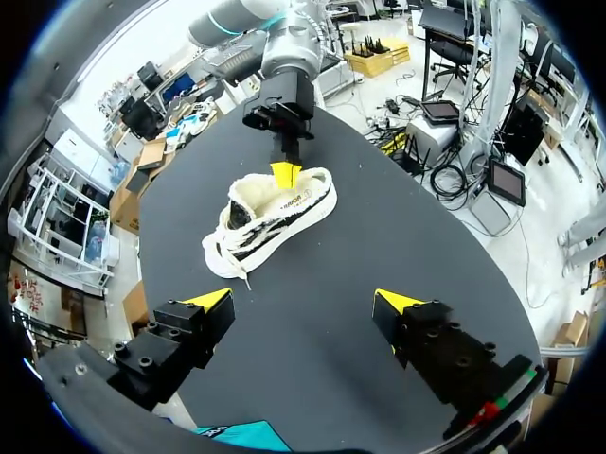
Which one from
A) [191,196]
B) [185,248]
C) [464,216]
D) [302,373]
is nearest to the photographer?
[302,373]

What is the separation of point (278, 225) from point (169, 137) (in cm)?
146.9

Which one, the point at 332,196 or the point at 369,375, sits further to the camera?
the point at 332,196

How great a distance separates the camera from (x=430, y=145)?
86.6 cm

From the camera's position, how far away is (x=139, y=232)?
513 millimetres

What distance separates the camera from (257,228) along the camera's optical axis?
26.9 cm

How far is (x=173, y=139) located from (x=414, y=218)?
1509mm

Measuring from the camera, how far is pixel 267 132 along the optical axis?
0.47 m

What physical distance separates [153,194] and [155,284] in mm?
345

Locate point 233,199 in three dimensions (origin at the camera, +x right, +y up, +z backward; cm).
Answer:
(-9.0, 2.9, -24.0)

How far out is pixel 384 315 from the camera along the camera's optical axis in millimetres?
88

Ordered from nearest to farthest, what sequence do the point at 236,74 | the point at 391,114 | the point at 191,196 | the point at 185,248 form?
the point at 185,248 < the point at 191,196 < the point at 236,74 < the point at 391,114

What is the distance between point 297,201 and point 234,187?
0.10 m

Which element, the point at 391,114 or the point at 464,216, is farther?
the point at 391,114

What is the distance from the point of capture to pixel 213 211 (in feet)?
1.38

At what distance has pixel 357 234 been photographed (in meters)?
0.31

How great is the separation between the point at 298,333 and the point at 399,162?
113.6cm

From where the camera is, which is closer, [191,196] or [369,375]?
[369,375]

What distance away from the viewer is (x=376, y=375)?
0.21m

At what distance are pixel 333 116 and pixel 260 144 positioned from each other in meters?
0.19

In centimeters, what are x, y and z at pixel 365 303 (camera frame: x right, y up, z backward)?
(8.7, -11.8, -26.3)

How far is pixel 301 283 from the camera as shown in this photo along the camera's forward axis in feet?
0.99

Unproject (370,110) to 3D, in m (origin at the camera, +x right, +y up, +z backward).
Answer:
(0.562, 0.955, -1.454)
